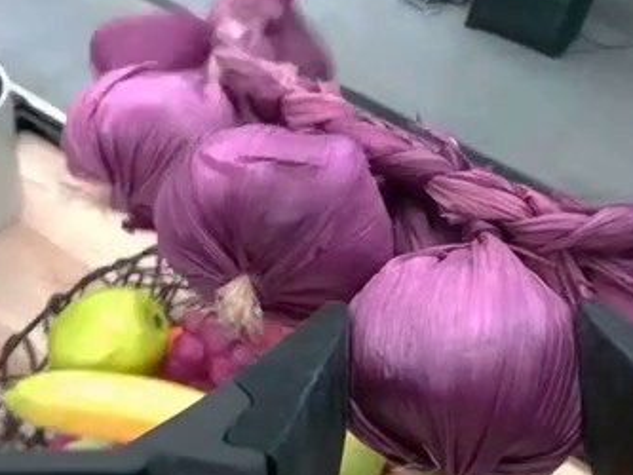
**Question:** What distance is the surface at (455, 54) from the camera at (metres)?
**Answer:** 2.861

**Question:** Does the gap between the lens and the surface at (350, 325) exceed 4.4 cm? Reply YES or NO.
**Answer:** YES

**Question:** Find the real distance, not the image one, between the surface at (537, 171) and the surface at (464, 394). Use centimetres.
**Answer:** 238.2

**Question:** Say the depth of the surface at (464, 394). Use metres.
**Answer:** 0.095

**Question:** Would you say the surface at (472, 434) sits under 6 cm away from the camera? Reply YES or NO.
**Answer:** NO

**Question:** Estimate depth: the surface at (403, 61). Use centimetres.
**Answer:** 275.4

